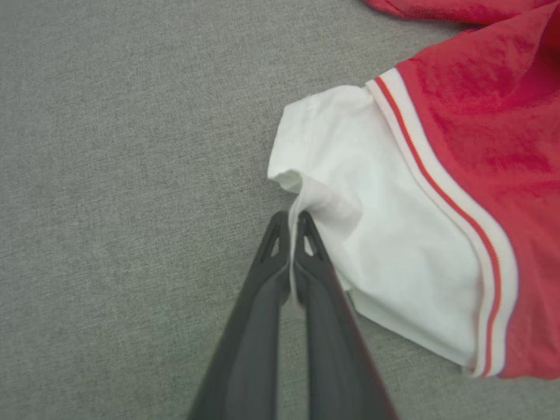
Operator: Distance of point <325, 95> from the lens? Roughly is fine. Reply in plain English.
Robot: Around 6 inches.
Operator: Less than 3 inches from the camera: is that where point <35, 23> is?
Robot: No
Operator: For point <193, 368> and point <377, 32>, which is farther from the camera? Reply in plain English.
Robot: Looks like point <377, 32>.
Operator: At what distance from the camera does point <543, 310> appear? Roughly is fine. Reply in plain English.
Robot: I'd say 5 inches.
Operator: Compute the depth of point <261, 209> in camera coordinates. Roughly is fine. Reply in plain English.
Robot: It's roughly 6 inches from the lens.
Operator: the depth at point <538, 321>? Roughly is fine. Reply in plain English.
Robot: About 5 inches.
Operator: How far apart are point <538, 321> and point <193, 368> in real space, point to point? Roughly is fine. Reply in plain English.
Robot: 6 inches or so.
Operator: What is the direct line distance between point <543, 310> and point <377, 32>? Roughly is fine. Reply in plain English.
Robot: Approximately 7 inches.
